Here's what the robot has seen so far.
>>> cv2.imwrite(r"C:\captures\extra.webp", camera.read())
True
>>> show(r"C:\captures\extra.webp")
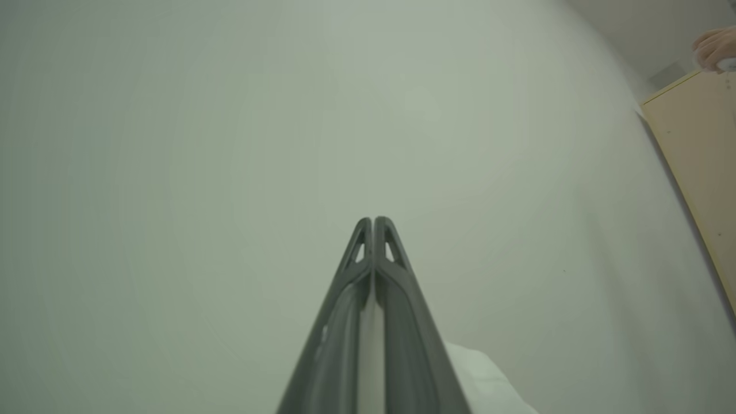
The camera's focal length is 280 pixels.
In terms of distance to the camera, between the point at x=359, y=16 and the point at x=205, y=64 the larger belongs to the point at x=359, y=16.
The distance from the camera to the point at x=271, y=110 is 344 mm.
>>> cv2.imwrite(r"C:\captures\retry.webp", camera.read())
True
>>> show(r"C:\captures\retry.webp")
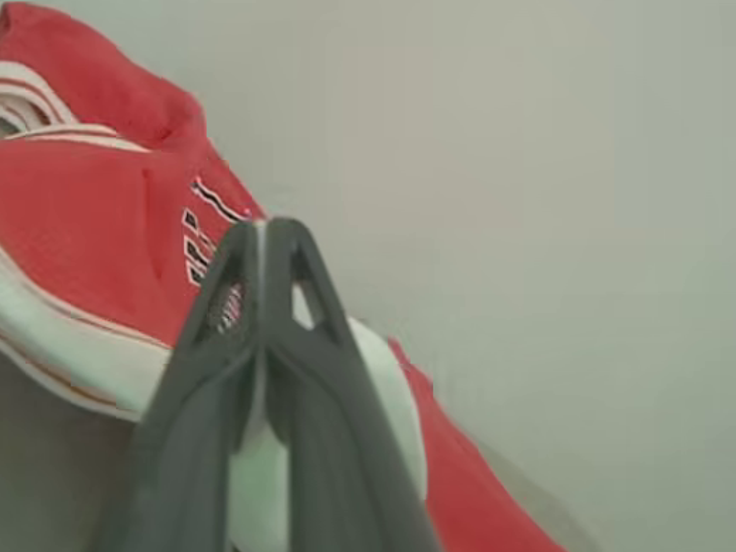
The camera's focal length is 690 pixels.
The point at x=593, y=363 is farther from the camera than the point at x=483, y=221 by 138 mm.
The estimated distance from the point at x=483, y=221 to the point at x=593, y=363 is 236 mm.
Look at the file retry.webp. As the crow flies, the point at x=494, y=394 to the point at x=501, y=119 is 312 mm.
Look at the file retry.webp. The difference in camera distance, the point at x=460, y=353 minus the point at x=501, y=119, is 136 mm.
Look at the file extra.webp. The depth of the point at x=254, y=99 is 343 mm.
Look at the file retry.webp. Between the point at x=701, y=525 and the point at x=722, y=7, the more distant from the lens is the point at x=701, y=525.
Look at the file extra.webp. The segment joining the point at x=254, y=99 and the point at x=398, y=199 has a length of 234 mm.
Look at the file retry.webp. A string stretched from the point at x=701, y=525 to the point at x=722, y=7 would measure 686 mm.
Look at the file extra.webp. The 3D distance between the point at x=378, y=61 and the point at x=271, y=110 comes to 211 mm.
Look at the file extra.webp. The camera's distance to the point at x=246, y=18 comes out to 367 mm.
